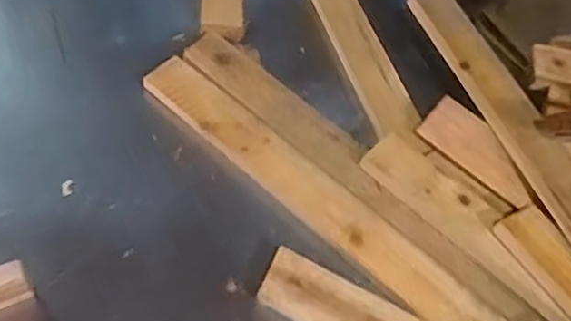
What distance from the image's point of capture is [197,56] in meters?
0.74

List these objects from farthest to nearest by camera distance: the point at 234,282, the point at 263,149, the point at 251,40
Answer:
the point at 251,40
the point at 263,149
the point at 234,282

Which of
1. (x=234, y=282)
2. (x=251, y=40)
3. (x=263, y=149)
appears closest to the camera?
(x=234, y=282)

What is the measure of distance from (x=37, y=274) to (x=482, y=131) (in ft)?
1.45

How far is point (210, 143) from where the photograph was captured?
2.267 feet

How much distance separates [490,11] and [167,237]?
3.809ft

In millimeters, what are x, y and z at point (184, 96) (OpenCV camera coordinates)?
(-109, -70, 715)

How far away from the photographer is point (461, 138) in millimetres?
681

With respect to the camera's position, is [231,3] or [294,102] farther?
[231,3]

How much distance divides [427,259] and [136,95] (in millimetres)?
349

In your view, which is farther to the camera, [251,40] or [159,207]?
[251,40]

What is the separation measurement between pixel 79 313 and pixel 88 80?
10.91 inches

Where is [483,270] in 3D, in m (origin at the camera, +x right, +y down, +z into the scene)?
(0.176, 0.096, 0.616)

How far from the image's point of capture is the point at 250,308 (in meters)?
0.60

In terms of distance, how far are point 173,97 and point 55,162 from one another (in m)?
0.14

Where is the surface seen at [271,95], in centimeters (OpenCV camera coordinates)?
(-1.5, -7.2, 72.7)

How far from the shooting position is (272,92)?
73.3cm

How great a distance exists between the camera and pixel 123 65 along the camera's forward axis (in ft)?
2.49

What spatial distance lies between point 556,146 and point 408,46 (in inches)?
9.43

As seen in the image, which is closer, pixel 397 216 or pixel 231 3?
pixel 397 216

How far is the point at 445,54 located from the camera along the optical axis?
0.71m

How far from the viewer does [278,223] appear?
25.32 inches

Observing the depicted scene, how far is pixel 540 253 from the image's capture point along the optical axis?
60.8 cm
